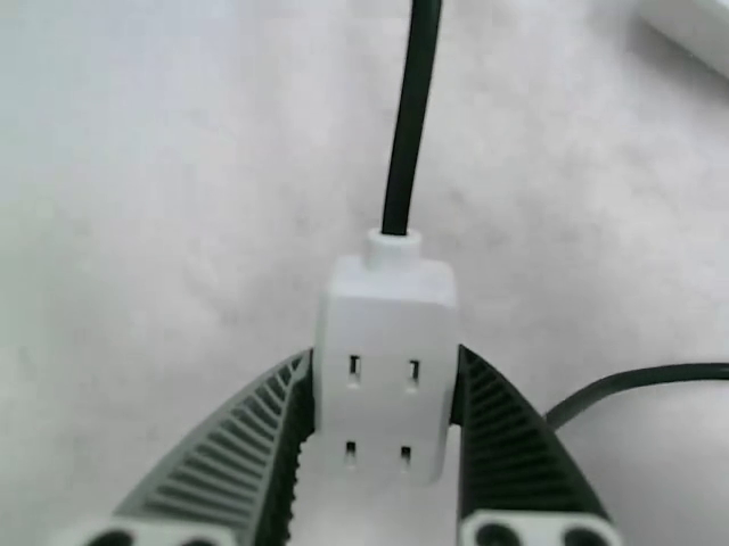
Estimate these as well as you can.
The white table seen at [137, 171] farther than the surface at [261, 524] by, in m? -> 0.097 m
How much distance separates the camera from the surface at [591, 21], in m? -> 0.160 m
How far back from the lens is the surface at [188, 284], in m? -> 0.176 m
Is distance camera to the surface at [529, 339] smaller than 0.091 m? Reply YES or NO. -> NO
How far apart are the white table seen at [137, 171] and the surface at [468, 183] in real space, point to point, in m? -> 0.111 m
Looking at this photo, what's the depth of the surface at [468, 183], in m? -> 0.166 m
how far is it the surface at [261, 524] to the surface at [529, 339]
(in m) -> 0.113 m
